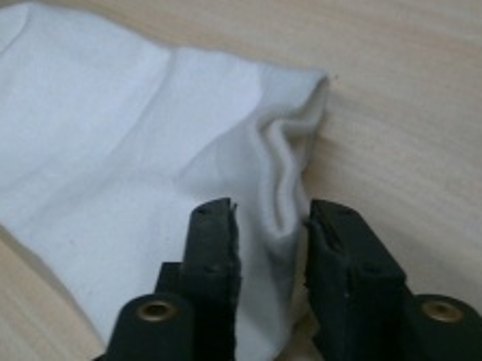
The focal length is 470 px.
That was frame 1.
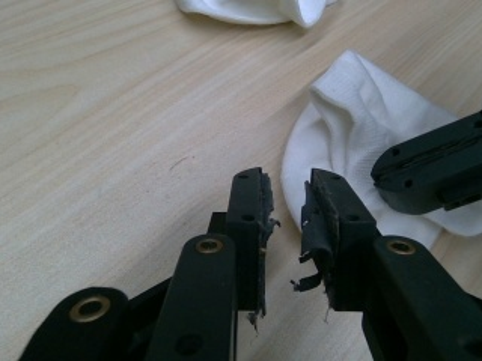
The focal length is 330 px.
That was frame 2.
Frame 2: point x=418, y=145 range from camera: 119 mm
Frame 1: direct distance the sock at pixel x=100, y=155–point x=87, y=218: 27 mm
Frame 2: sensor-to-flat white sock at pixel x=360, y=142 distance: 128 mm
